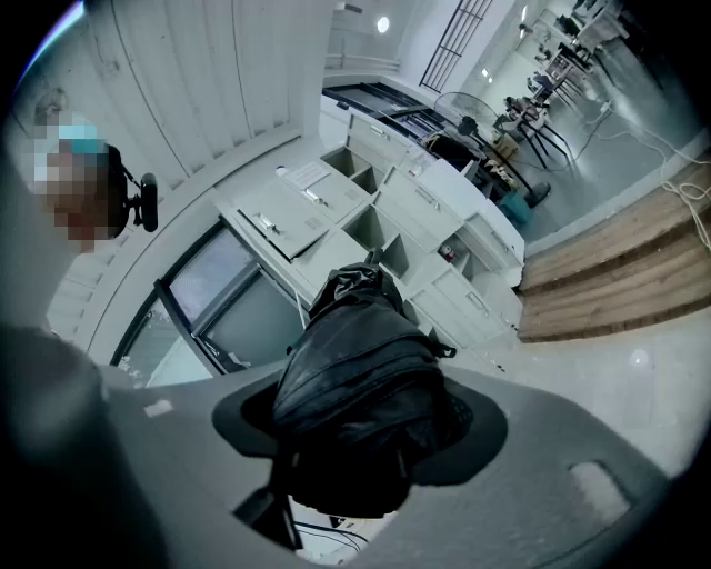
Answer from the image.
In this image, which is closer: the spot at pixel x=234, y=162 or the spot at pixel x=347, y=390?
Answer:
spot at pixel x=347, y=390
What's the depth to the spot at pixel x=468, y=139, in centimeters?
Answer:
183.5
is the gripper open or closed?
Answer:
can't tell from this view
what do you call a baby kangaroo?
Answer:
a joey
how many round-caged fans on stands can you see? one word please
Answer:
one
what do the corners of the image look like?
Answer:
dark, from the fisheye lens
If you measured straight from the spot at x=357, y=378 to the spot at pixel x=414, y=362 with a ruler, what would you get, in centimeters?
Answer:
3.0
What's the camera's distance to the spot at x=357, y=378, in centimeters?
Answer:
7.0
